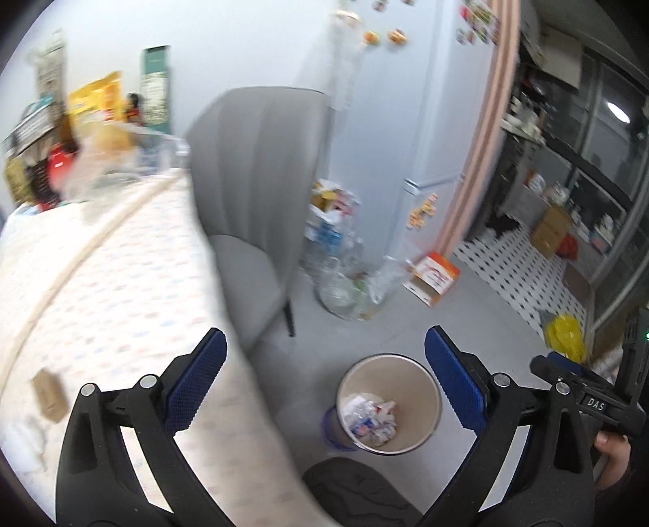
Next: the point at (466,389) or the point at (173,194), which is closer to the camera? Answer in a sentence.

Between the point at (466,389) and the point at (173,194), the one that comes first in depth is the point at (466,389).

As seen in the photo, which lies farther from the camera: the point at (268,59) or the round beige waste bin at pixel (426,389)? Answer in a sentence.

Of the point at (268,59) and the round beige waste bin at pixel (426,389), the more remote from the camera is the point at (268,59).

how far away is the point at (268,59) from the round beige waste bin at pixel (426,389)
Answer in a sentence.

Measured point to point, the round beige waste bin at pixel (426,389) and the point at (268,59) are 1.220m apart.

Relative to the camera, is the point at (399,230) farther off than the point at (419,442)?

yes

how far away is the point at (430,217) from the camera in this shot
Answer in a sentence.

By my estimate, the point at (430,217) is 1.057m from the camera.

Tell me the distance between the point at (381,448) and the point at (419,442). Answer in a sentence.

Between the point at (381,448) and the point at (419,442), the distance is 0.189m.

